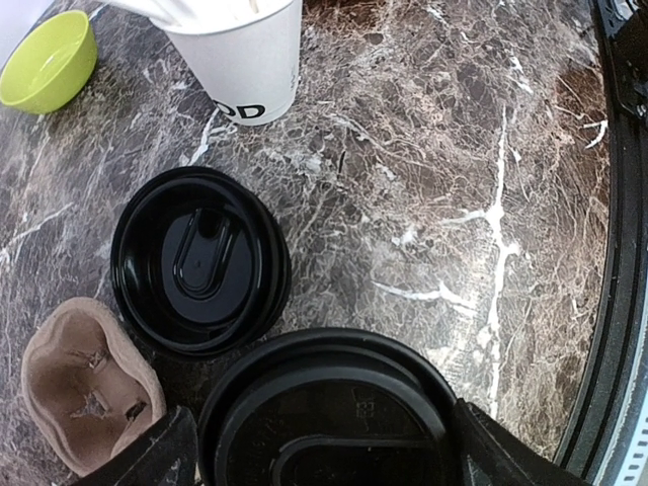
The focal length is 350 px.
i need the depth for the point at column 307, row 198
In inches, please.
9.0 in
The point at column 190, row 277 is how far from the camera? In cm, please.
16.3 cm
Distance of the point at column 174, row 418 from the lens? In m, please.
0.082 m
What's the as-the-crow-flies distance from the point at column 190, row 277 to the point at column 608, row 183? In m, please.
0.331 m
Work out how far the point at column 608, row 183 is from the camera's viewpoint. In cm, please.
22.6 cm
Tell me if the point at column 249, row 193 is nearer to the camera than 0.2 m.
yes
